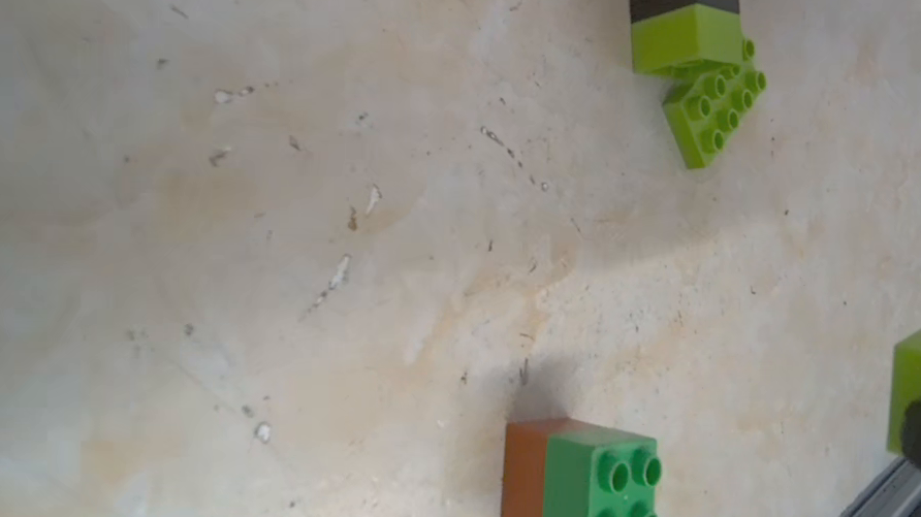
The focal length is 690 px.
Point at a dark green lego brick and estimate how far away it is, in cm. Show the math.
Location: (604, 471)
Opposite edges: (544, 492), (654, 499)
Size in pixels = sqrt((654 - 544)**2 + (499 - 492)**2) = 110 px
True size ~ 3.4 cm
Distance from the camera = focal length * true size / size in pixels = 690 * 3.4 / 110 = 21.3 cm
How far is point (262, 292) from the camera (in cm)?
17.6
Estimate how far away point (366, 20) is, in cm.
19.9
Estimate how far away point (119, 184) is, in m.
0.154
